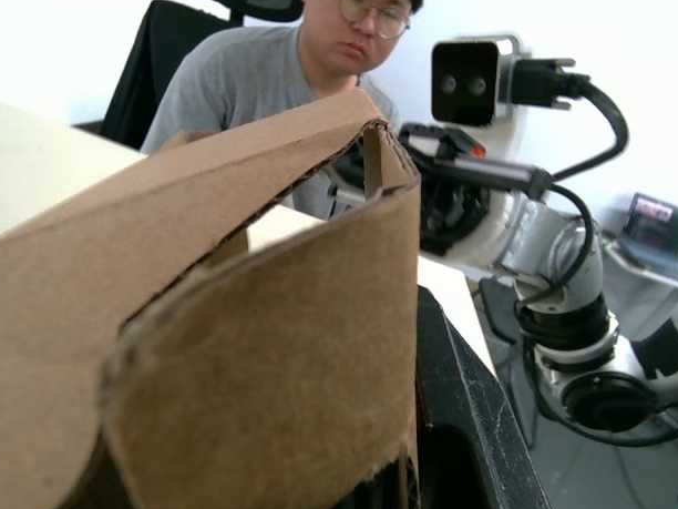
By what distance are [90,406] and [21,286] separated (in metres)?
0.021

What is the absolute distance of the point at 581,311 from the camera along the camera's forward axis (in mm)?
320

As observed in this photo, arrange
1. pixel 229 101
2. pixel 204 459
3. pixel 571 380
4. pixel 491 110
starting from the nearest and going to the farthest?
pixel 204 459, pixel 491 110, pixel 571 380, pixel 229 101

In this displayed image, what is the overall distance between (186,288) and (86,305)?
0.014 meters

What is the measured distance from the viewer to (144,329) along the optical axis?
4.9cm

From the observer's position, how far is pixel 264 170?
0.061 metres

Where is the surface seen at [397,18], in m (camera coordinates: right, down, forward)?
(0.099, -0.404, 0.742)

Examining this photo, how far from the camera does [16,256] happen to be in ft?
0.191

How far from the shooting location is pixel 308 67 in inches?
32.47

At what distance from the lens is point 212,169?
62mm

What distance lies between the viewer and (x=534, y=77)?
0.720 feet

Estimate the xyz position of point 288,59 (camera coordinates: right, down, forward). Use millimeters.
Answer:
(-96, -369, 822)

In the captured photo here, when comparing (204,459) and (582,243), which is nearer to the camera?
(204,459)

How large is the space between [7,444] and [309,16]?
33.06 inches

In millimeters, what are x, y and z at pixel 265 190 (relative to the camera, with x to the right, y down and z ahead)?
(-10, -9, 60)

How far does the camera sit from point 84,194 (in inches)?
2.74

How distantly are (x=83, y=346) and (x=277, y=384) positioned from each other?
0.076 ft

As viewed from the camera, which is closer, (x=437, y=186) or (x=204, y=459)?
(x=204, y=459)

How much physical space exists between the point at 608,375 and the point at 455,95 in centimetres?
26.2

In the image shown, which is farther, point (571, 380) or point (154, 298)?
point (571, 380)

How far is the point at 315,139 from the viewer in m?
0.063

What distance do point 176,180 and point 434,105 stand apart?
0.653ft

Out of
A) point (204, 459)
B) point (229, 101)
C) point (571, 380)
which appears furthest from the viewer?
point (229, 101)
